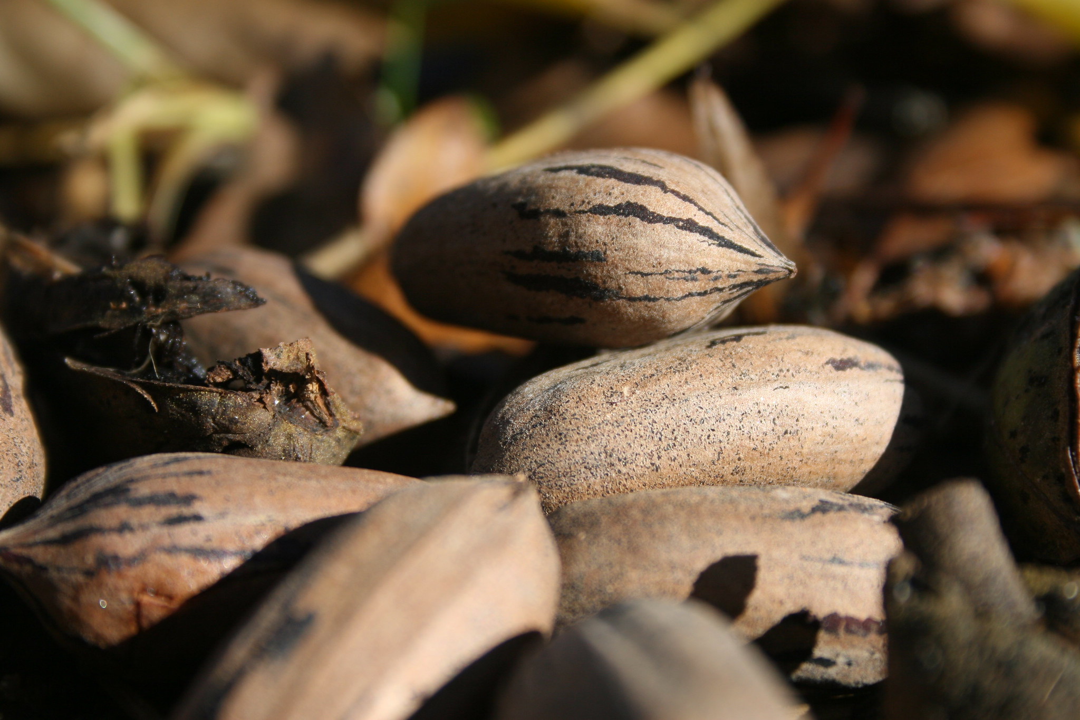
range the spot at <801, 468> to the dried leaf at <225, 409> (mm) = 52
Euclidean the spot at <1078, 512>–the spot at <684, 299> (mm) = 39
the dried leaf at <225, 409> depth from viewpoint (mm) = 105
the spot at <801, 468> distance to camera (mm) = 107
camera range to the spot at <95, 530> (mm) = 94
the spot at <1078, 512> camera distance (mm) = 102
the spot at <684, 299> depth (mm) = 110
